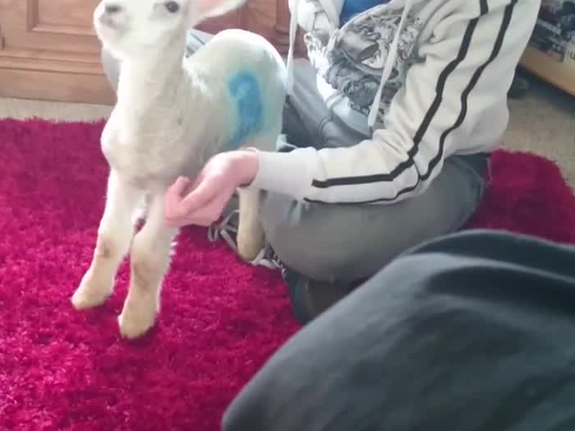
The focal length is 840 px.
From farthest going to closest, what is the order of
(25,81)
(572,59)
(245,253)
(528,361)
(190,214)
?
1. (572,59)
2. (25,81)
3. (245,253)
4. (190,214)
5. (528,361)

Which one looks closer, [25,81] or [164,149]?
[164,149]

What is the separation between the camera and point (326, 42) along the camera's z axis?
4.04 feet

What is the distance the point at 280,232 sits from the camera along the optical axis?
117 cm

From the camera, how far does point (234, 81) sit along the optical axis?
110 centimetres

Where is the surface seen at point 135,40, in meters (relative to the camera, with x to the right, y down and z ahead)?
(-0.17, -0.20, 0.93)

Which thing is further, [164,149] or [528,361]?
[164,149]

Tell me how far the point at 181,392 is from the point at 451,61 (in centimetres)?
53

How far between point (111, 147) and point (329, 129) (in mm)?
401

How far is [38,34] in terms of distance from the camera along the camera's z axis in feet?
5.60

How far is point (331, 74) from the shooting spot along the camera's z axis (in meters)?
1.25

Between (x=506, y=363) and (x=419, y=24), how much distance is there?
77 cm

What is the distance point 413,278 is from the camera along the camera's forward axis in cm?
45

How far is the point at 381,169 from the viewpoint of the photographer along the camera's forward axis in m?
1.07

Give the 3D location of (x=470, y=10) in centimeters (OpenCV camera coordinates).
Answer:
(22, -25, 104)

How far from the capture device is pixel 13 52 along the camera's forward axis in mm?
1715

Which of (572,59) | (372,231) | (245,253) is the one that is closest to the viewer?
(372,231)

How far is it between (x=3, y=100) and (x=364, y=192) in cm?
97

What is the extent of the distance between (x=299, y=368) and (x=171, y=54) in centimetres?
60

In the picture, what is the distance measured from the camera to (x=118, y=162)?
102cm

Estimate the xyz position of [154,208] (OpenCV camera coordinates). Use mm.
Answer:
(-170, -9, 1061)

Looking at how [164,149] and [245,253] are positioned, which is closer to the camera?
[164,149]

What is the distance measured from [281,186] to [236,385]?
0.27 m
